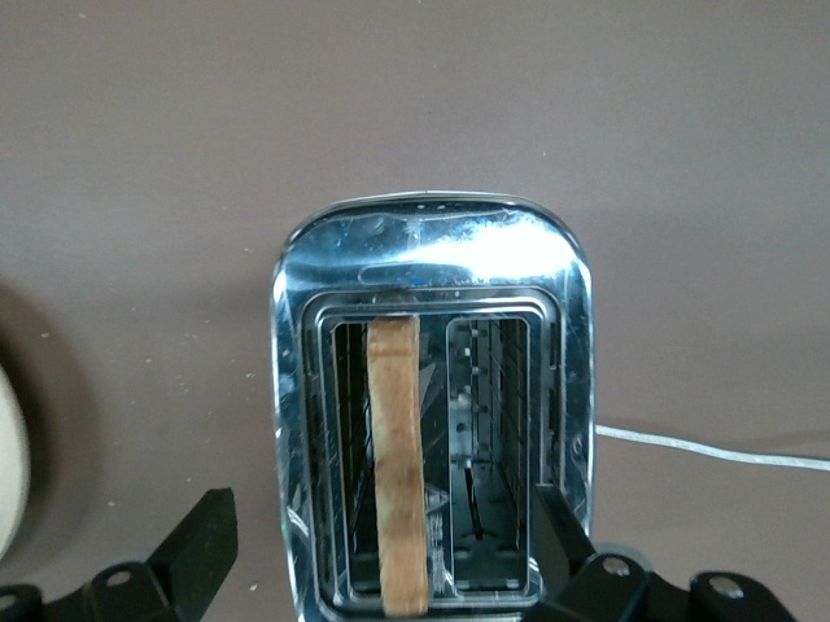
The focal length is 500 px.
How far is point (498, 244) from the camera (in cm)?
22.0
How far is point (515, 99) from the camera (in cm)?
38.4
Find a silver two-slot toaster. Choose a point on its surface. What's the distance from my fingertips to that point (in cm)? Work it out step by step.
Where the fingertips would meet: at (384, 495), depth ≈ 16.4 cm
Silver two-slot toaster: at (488, 271), depth ≈ 22.1 cm
Forward = object depth - fingertip depth = 22.1 - 16.4 = 5.7 cm
Right of the fingertips ≈ 4.2 cm
Down from the fingertips ≈ -7.8 cm
Distance = √(forward² + right² + down²) = √(5.7² + 4.2² + (-7.8)²) = 10.5 cm
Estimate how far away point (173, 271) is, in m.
0.409
